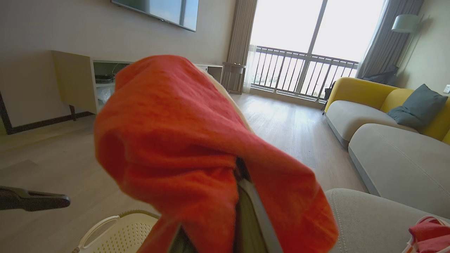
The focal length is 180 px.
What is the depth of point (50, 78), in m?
1.15
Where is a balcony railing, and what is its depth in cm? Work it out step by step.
Pixel: (293, 73)
Opposite edges: (299, 96), (306, 53)
Size in the image = sqrt((306 - 299)^2 + (96 - 53)^2) = 44 px
Physical size: about 83.7 cm
Depth = focal length * physical size / size in the image = 180 * 83.7 / 44 = 342.4 cm
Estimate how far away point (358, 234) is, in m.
0.32
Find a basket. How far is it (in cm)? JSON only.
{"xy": [116, 235], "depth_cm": 50.5}
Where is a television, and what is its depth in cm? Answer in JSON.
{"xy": [175, 11], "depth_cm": 191.2}
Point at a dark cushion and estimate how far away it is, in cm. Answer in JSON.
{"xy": [413, 115], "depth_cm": 137.8}
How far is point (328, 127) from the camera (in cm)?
220.1
